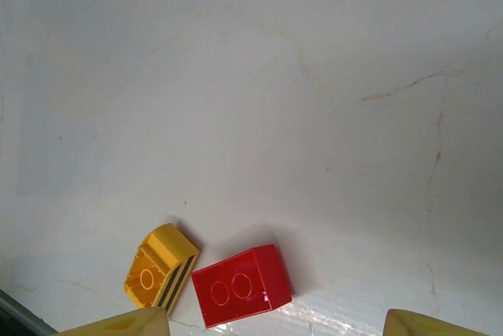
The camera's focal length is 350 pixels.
Q: Moving the center of a region of interest from the yellow brick @ (160, 268) over to the loose red brick @ (242, 285), is the horizontal move to the right or left? Answer in JSON.
A: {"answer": "right"}
Q: Does a leftward nudge carry the yellow brick @ (160, 268) toward the centre or away from the centre of the image? Answer in JSON.
A: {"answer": "away from the centre"}
